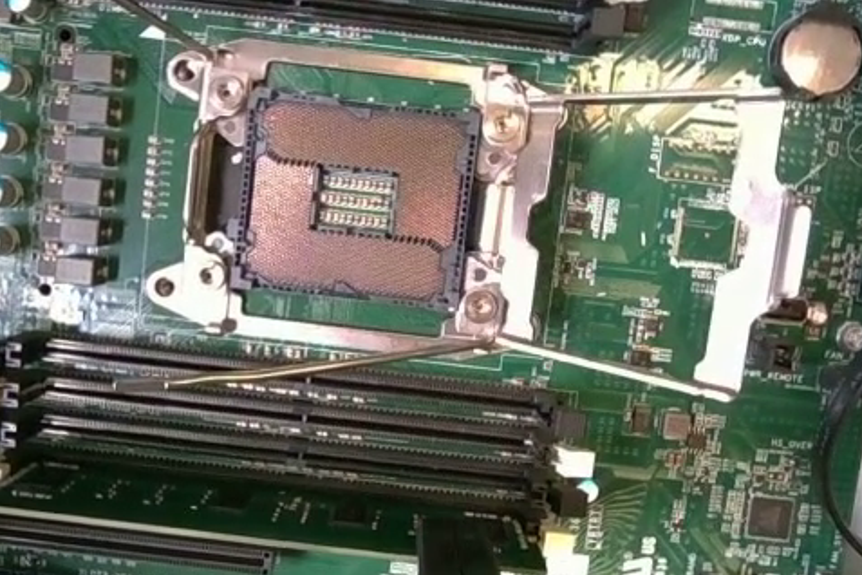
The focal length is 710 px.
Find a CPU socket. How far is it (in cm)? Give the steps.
Location: (326, 196)
Edge pixels: (189, 182), (528, 218)
Size in the image = √((528 - 189)² + (218 - 182)²) = 341 px
True size ≈ 8.5 cm
Distance = focal length · true size / size in the image = 710 · 8.5 / 341 = 17.7 cm
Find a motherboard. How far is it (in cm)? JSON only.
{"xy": [89, 217], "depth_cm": 18.0}
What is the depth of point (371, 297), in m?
0.186
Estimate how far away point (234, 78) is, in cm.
17.6
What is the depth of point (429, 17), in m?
0.180
